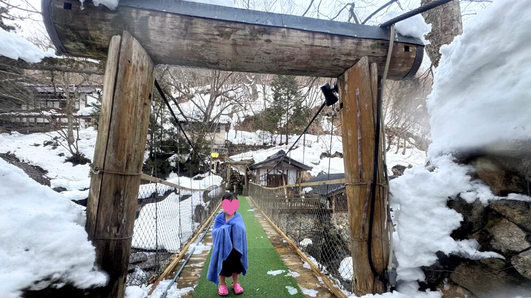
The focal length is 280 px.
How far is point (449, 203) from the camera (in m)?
1.90
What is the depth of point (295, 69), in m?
2.21
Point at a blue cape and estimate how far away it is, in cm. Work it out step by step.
Position in the image: (227, 244)
Edge pixels: (215, 283), (236, 212)
Apparent span = sqrt((236 - 215)**2 + (283 - 212)**2) = 74 px
Actual span ~ 74.0 cm
Distance from the camera = focal length * actual span / apparent span = 280 * 74.0 / 74 = 280.0 cm
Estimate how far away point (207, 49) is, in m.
2.04
